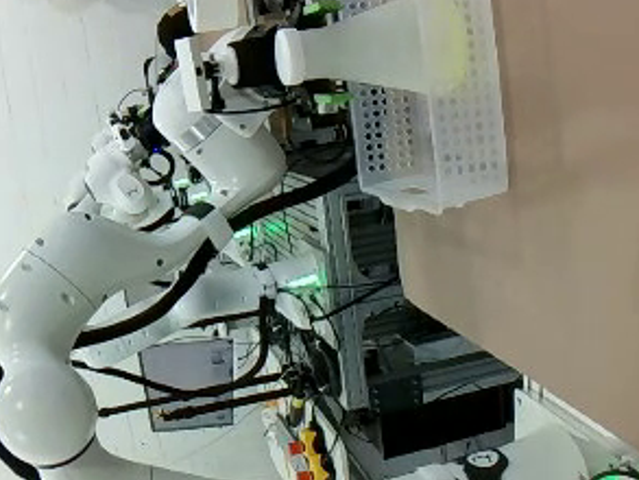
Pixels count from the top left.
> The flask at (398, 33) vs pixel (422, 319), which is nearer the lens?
The flask at (398, 33).
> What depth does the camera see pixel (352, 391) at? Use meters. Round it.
1.95 meters.
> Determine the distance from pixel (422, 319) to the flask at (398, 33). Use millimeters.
1598 millimeters.
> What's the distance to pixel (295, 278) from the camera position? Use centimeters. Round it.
190 centimeters.
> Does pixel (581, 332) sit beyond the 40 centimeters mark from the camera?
Yes.
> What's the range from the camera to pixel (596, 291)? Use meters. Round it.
0.59 meters.
